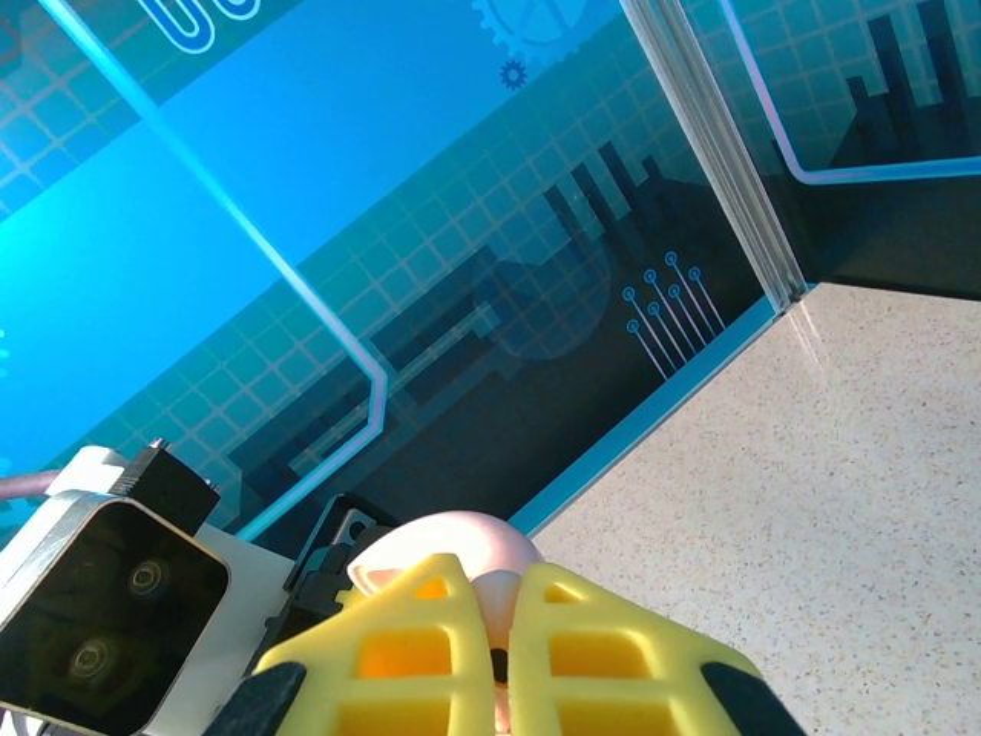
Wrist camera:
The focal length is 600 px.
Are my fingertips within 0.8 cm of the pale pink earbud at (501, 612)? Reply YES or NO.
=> NO
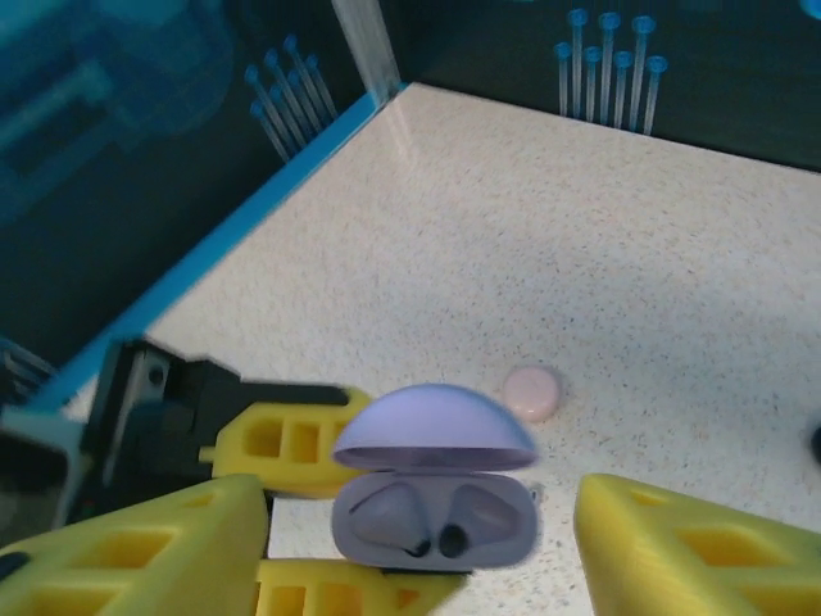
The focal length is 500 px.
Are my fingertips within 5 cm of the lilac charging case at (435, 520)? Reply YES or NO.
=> YES
